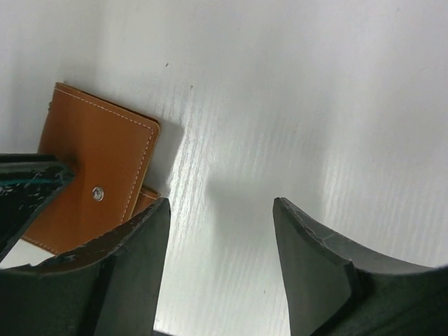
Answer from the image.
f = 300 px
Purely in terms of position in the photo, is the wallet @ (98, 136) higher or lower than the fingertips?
In the photo, the wallet @ (98, 136) appears higher than the fingertips.
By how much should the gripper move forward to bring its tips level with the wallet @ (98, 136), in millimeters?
49 mm ahead.
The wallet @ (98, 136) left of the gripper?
Yes
